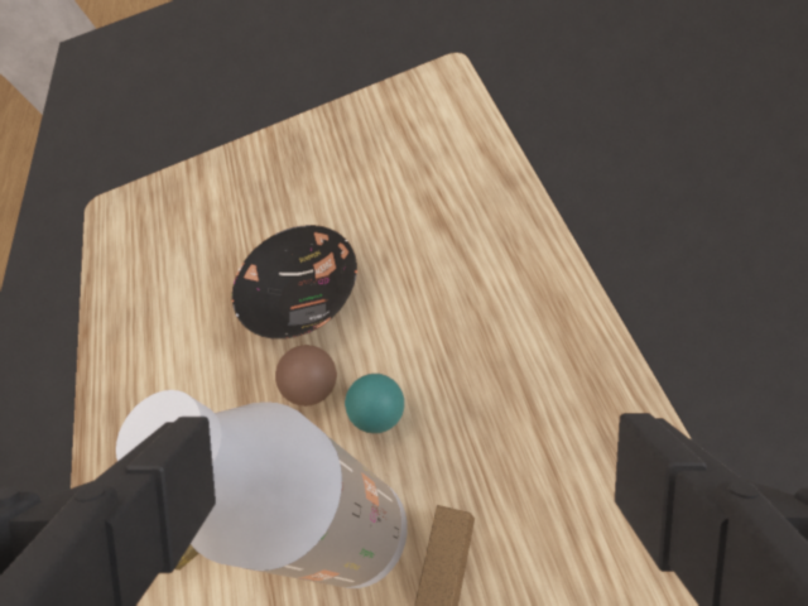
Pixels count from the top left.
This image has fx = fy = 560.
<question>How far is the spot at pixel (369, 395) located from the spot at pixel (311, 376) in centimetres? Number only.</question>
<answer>4.5</answer>
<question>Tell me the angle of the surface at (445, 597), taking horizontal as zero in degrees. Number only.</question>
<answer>1</answer>
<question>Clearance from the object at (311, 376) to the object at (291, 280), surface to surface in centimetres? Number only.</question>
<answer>0.7</answer>
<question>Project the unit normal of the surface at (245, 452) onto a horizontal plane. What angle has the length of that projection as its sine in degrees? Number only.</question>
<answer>64</answer>
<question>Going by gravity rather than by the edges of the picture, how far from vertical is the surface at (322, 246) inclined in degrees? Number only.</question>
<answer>43</answer>
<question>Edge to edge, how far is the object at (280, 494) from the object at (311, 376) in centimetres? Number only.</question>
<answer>5.1</answer>
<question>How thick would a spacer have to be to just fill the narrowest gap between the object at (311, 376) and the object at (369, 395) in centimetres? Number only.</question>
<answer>1.5</answer>
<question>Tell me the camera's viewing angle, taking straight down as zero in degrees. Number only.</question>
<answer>33</answer>
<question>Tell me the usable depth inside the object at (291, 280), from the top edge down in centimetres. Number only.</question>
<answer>2.8</answer>
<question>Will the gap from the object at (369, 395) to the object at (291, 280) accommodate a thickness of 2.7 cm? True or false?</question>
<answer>true</answer>
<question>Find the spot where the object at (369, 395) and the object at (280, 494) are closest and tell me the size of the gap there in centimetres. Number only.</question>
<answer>2.4</answer>
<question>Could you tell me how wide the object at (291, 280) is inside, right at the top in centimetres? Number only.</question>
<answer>9.9</answer>
